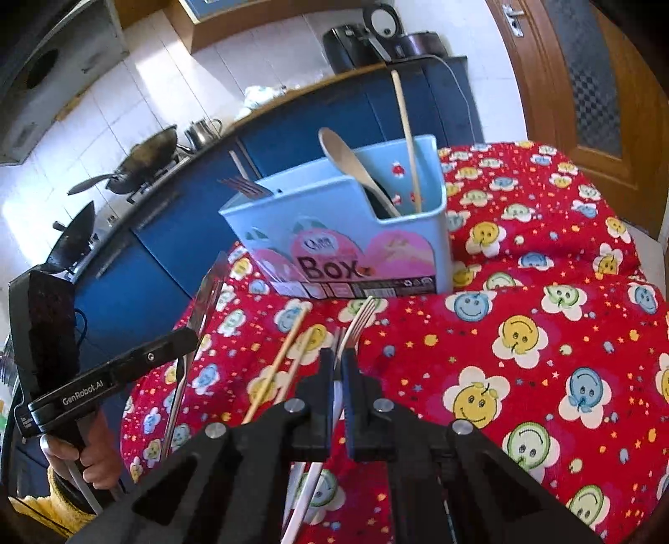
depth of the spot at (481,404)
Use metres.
0.12 metres

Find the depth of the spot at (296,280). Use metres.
0.24 metres

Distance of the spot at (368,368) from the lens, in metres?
0.17 metres

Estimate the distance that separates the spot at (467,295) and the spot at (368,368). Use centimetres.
9 centimetres

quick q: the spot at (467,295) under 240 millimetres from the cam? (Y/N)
Y

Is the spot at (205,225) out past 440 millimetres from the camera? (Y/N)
Y

